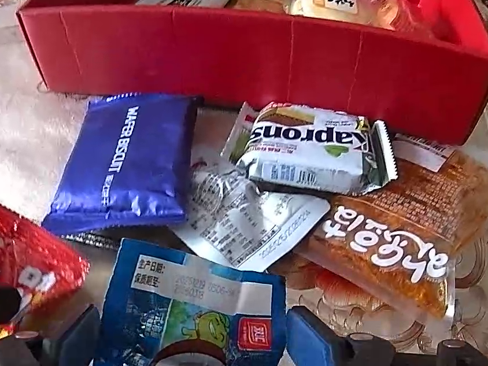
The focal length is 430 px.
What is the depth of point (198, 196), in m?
0.209
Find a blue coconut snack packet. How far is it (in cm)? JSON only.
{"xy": [188, 344], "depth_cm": 12.7}
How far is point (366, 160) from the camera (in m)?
0.200
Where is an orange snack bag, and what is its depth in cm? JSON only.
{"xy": [401, 241], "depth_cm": 17.8}
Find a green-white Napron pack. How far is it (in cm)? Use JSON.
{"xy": [308, 150], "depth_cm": 20.6}
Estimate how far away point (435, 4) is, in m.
0.271
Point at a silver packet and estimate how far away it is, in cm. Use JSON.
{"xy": [244, 217], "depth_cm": 20.0}
